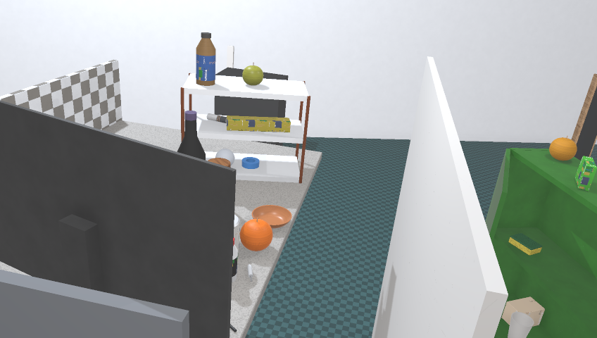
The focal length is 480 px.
the depth at the box at [258, 124] in meters? 1.53 m.
Let me check the distance from the point at [1, 121] to the bottle at [205, 61]. (in meters) 0.74 m.
The point at [300, 227] vs the bottle at [205, 61]: is the first one farther from the camera? Yep.
What's the camera depth reading for the bowl at [272, 215] in meters? 1.36 m.
Is the point at [1, 121] out past 0.3 m from the camera? Yep.
Find the distance between the bowl at [272, 215] and the box at [258, 124]. (in meters) 0.33 m.
